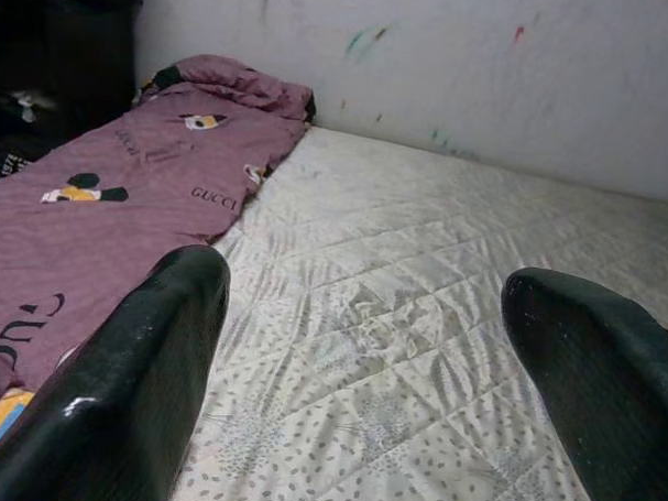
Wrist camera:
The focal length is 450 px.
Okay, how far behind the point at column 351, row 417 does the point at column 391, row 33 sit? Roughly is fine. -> 766 millimeters
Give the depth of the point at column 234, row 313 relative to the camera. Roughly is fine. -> 637 millimeters
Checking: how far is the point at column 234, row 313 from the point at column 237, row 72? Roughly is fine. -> 927 millimeters
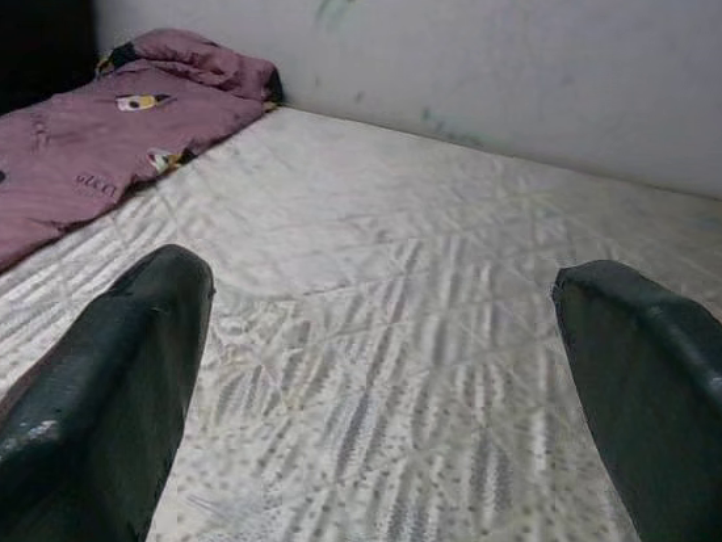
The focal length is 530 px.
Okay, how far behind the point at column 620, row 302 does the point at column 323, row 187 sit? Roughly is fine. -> 968 millimeters
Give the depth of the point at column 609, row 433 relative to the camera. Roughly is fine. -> 88 millimeters
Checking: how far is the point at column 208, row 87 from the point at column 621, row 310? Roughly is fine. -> 1416 millimeters
